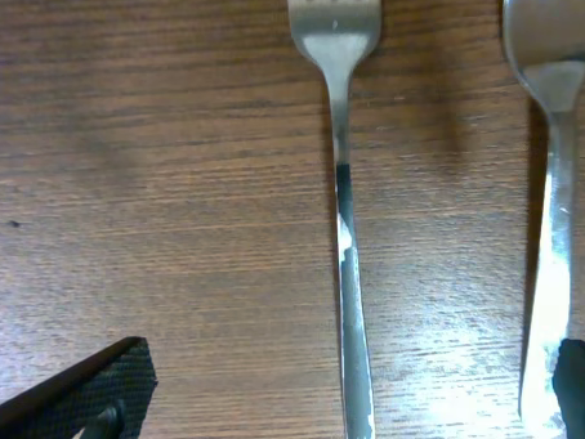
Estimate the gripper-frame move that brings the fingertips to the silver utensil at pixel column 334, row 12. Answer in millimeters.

4 millimeters to the left / 72 millimeters up / 52 millimeters forward

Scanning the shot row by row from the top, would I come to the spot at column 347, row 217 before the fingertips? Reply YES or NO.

YES

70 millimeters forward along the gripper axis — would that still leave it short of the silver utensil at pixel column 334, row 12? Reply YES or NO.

NO

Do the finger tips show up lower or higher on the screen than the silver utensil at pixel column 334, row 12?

lower

